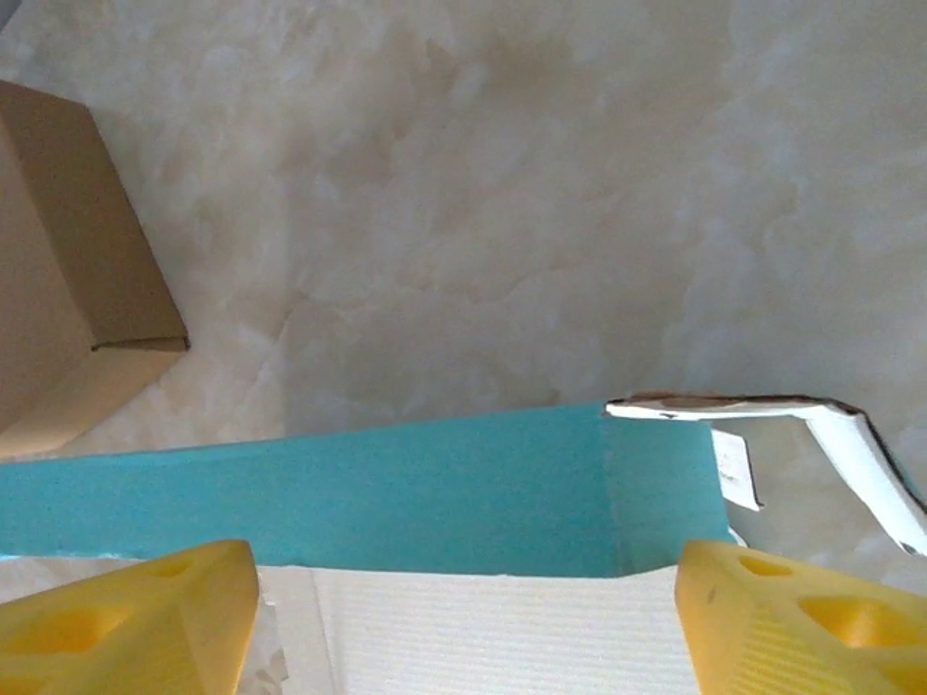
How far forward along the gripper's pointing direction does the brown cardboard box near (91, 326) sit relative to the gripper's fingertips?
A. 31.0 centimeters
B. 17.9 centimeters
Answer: B.
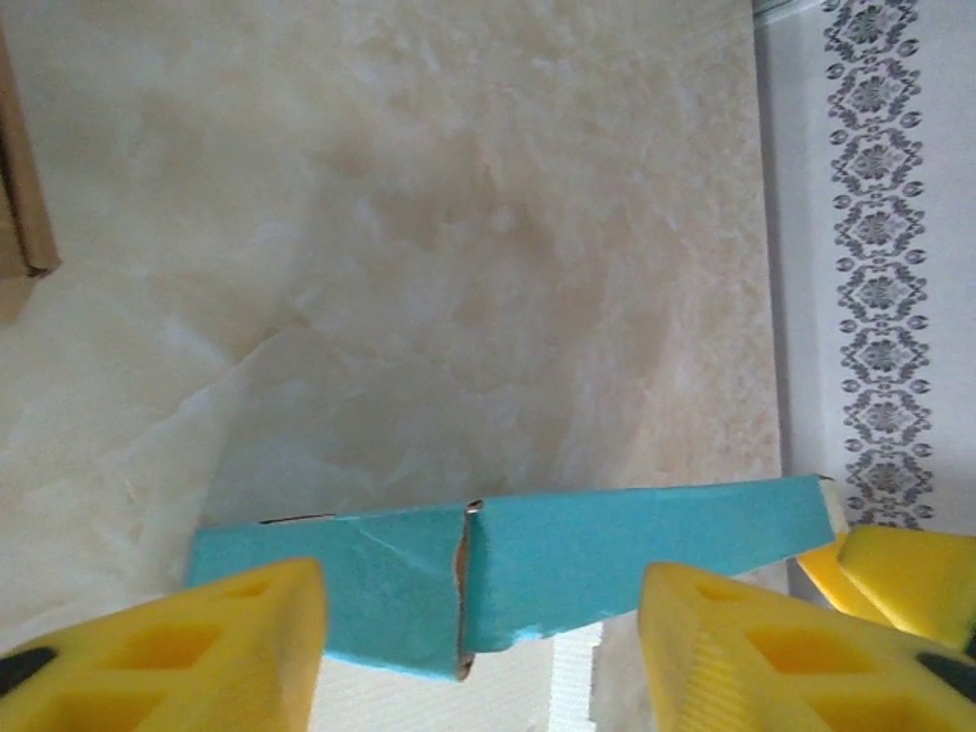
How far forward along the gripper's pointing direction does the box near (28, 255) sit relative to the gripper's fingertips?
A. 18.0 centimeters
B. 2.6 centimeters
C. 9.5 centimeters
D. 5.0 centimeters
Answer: D.
